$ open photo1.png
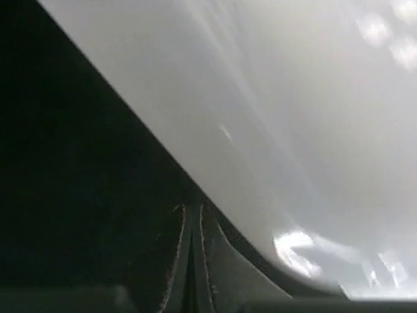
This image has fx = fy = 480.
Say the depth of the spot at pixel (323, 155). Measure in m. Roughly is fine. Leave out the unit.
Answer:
0.24
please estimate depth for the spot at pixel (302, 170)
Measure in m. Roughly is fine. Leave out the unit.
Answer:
0.24
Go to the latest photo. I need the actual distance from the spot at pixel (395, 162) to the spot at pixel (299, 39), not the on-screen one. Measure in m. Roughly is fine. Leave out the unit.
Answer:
0.08
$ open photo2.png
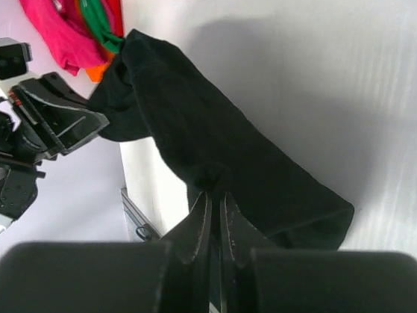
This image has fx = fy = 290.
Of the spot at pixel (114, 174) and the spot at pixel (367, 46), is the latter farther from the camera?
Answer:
no
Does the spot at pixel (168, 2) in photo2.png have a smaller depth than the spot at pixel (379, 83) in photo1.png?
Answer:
no
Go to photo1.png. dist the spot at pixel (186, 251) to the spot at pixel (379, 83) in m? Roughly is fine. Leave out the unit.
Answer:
0.16
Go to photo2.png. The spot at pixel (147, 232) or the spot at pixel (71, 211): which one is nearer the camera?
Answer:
spot at pixel (147, 232)
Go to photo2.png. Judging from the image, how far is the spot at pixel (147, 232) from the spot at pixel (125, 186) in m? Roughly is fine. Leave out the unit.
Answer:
0.26
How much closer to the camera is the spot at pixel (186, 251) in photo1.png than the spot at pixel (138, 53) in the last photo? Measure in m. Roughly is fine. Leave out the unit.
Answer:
0.13
